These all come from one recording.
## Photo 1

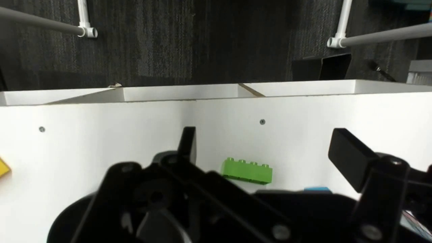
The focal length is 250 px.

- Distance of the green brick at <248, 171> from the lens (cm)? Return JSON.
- {"estimate_cm": 31.5}
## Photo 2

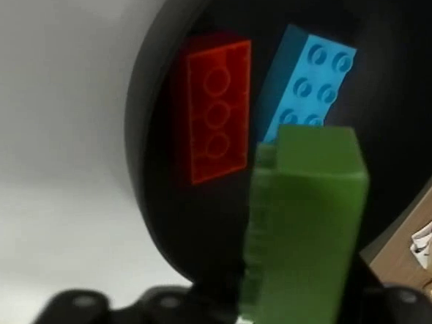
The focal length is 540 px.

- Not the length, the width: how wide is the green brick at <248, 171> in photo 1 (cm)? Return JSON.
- {"estimate_cm": 2.6}
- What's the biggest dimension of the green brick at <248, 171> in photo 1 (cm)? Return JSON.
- {"estimate_cm": 6.6}
